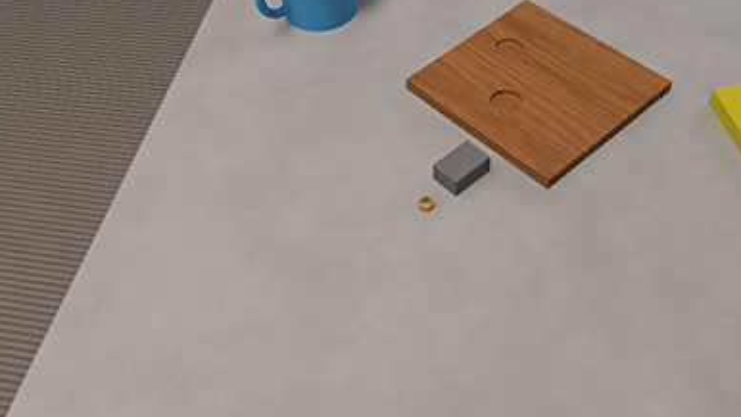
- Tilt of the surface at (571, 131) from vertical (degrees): 90
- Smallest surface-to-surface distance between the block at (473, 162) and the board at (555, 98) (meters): 0.020
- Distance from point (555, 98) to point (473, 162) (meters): 0.114
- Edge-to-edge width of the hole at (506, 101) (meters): 0.030
